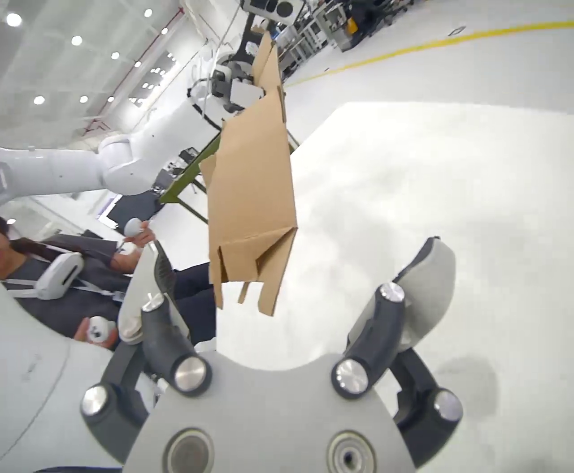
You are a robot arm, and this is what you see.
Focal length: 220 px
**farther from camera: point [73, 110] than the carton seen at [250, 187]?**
Yes.

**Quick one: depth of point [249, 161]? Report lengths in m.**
0.175 m.

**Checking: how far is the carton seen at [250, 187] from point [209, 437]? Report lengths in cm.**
14.8 cm.

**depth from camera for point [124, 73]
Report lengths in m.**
5.494 m.

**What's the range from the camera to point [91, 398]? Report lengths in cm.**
6.0 cm.

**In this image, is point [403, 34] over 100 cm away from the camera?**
Yes.

